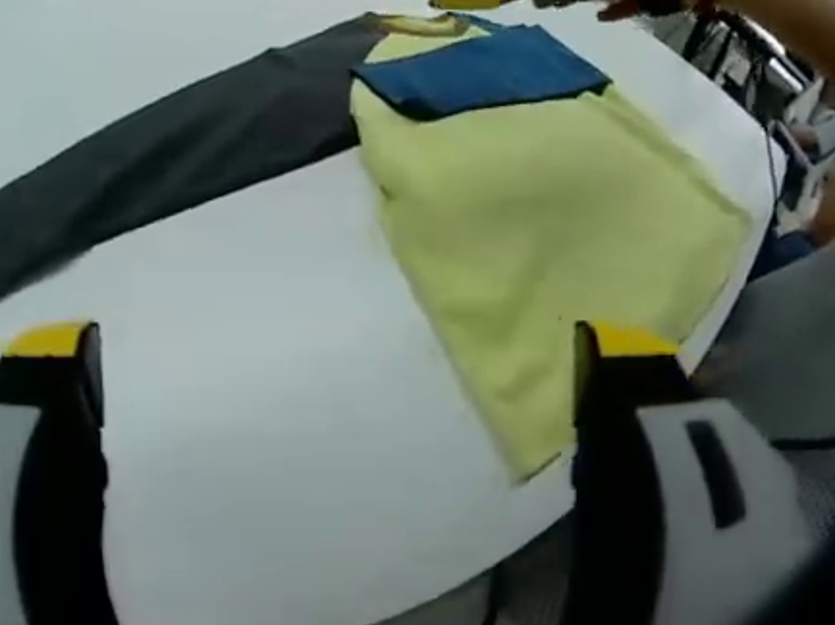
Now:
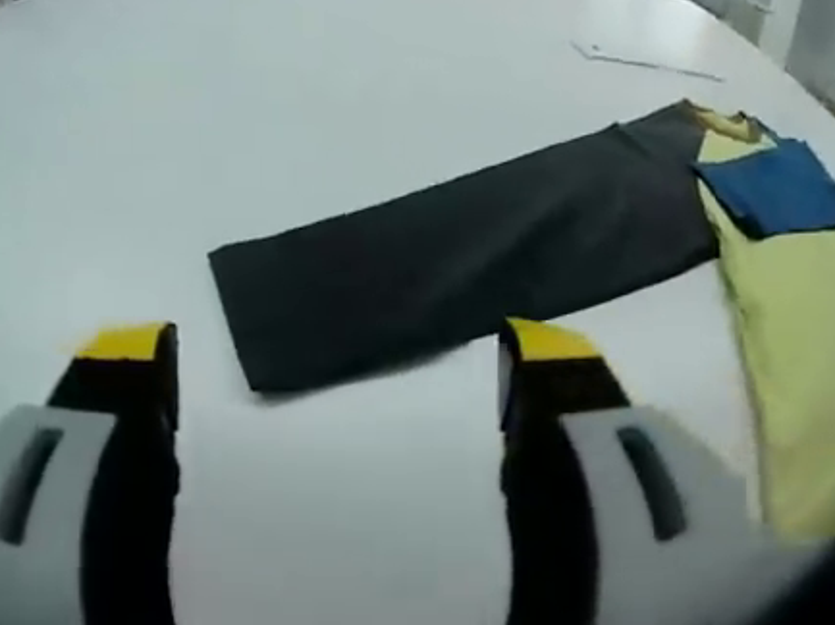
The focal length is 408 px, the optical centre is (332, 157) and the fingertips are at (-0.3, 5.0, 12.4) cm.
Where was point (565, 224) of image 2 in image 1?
[191, 142]
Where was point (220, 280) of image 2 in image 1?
out of view
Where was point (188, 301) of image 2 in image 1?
out of view
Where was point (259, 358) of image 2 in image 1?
out of view
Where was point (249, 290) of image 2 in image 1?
out of view
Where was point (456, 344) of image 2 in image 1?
[83, 248]
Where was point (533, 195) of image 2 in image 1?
[166, 124]
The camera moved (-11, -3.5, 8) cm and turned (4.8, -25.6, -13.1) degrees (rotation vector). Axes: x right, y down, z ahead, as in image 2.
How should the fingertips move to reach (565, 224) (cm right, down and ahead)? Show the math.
In image 1: (191, 142)
Lens distortion: too large to triangulate
Depth ≈ 21.0 cm
Right of the camera ≈ 13.8 cm
Down from the camera ≈ 4.0 cm
From the fingertips = (right, down, depth) − fingertips = (13.8, 4.0, 21.0) − (-0.3, 5.0, 12.4) = (14.1, -1.0, 8.6) cm
Between the fingers? no
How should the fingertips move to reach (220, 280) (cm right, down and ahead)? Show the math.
In image 1: out of view, so can't triangulate
Depth ≈ 19.4 cm
Right of the camera ≈ -5.7 cm
Down from the camera ≈ 6.2 cm
From the fingertips = (right, down, depth) − fingertips = (-5.7, 6.2, 19.4) − (-0.3, 5.0, 12.4) = (-5.4, 1.2, 7.0) cm
Between the fingers? no
